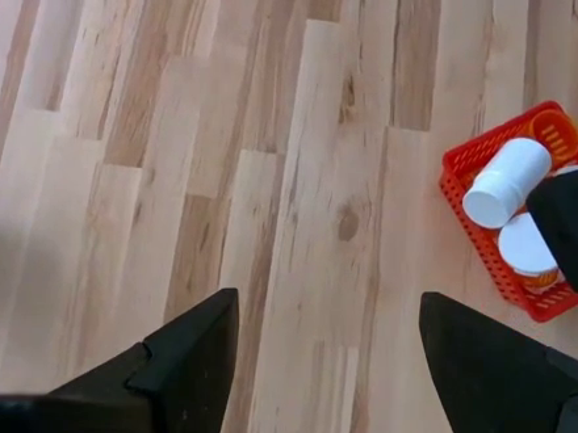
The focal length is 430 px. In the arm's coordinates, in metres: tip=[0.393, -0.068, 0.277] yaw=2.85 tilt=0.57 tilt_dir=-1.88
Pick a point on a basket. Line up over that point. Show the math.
Basket: pixel (544, 125)
Where the gripper would land: (305, 329)
Error right in the image ≈ 0.196 m
Error up in the image ≈ 0.164 m
Image right, in the arm's axes = (cos(yaw), sin(yaw)) = (cos(2.85), sin(2.85)) = (-0.958, 0.287)
Image up, in the arm's axes = (-sin(yaw), cos(yaw)) = (-0.287, -0.958)
Move = error right * image right + error up * image up = 0.196 * (-0.958, 0.287) + 0.164 * (-0.287, -0.958) = (-0.235, -0.101) m
Target = tip + move = (0.393, -0.068) + (-0.235, -0.101) = (0.158, -0.169) m
Distance to move = sqrt((-0.235)^2 + (-0.101)^2) = 0.256 m
Lined up before the move (within 0.02 m)? 0.256 >= 0.02, so no
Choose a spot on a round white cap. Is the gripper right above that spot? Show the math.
Round white cap: pixel (526, 253)
Where the gripper would land: (305, 329)
Error right in the image ≈ 0.155 m
Error up in the image ≈ 0.052 m
Image right, in the arm's axes = (cos(yaw), sin(yaw)) = (cos(2.85), sin(2.85)) = (-0.958, 0.287)
Image up, in the arm's axes = (-sin(yaw), cos(yaw)) = (-0.287, -0.958)
Move = error right * image right + error up * image up = 0.155 * (-0.958, 0.287) + 0.052 * (-0.287, -0.958) = (-0.163, -0.005) m
Target = tip + move = (0.393, -0.068) + (-0.163, -0.005) = (0.230, -0.073) m
Distance to move = sqrt((-0.163)^2 + (-0.005)^2) = 0.163 m
Lined up (within 0.02 m)? 0.163 >= 0.02, so no
